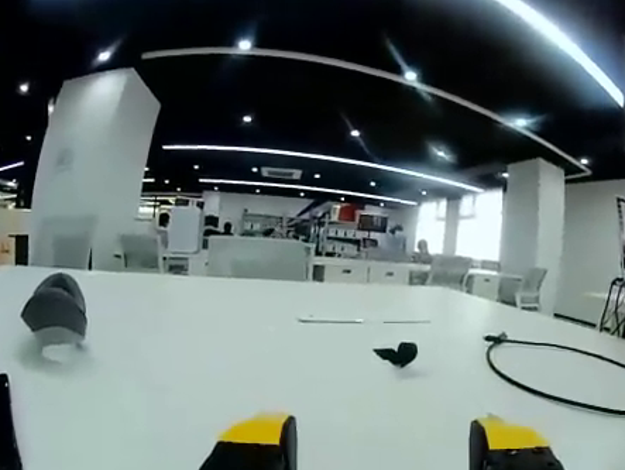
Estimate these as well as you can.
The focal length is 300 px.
The estimated distance from the table near (x=328, y=395) to the surface at (x=604, y=411) is 0.3 meters.
The distance from the camera to the table near (x=328, y=395) is 0.3 meters.
The distance from the camera to the surface at (x=583, y=181) is 3.6 meters.
